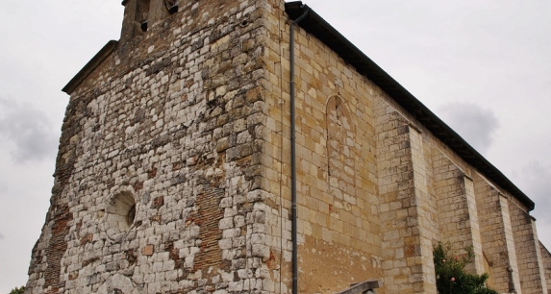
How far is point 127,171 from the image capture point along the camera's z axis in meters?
12.3

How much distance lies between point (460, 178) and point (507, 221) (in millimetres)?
3623

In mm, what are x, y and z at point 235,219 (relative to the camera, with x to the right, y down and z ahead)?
(-674, 1211, 9751)

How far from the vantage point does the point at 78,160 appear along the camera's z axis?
46.1ft

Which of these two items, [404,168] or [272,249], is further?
[404,168]

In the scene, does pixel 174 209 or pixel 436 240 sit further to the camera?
pixel 436 240

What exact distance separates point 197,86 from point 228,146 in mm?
1788

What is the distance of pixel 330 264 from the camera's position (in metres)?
10.7

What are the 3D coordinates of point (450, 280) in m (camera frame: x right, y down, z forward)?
(4.04, 3.07, 13.44)

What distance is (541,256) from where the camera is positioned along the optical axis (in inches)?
921

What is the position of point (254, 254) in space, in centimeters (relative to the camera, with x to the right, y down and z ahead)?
(-34, 170, 927)

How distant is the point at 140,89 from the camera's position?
1300cm

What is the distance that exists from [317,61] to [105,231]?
5.70 m

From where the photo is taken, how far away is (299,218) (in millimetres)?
10239

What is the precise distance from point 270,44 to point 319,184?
9.20ft

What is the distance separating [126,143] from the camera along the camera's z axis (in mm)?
12690

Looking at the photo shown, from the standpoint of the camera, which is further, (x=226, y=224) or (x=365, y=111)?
(x=365, y=111)

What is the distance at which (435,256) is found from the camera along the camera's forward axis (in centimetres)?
1401

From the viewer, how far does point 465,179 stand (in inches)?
612

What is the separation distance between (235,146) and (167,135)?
2055 millimetres

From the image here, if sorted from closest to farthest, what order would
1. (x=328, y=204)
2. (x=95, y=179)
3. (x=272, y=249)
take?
(x=272, y=249) → (x=328, y=204) → (x=95, y=179)

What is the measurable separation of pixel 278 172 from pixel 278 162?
0.18 meters

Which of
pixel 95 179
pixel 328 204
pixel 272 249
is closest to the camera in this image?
pixel 272 249
